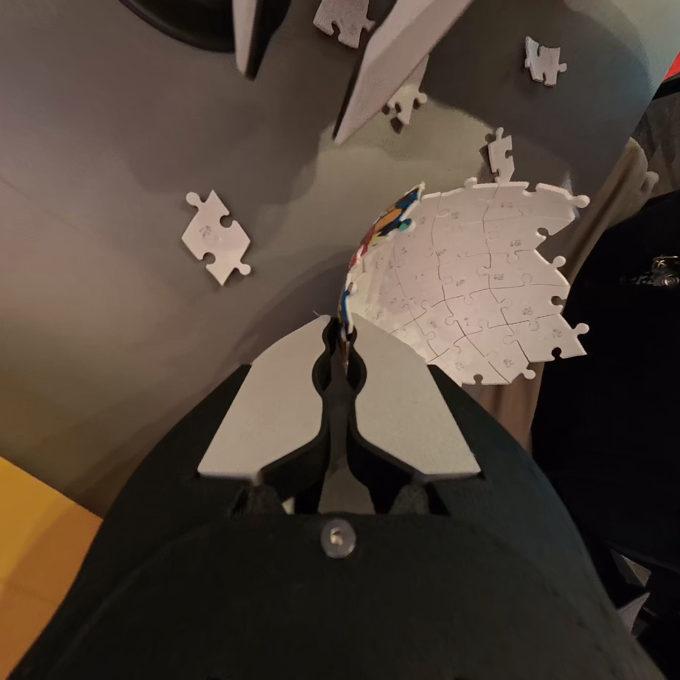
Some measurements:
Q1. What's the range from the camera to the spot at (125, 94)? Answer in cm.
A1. 11.6 cm.

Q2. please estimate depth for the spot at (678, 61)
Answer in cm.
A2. 97.9 cm.

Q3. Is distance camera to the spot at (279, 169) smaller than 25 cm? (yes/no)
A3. Yes.

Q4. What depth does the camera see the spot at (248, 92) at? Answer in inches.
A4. 5.3 in.

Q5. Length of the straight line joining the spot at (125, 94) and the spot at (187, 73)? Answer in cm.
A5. 2.7 cm.

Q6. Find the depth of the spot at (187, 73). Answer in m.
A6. 0.124 m.

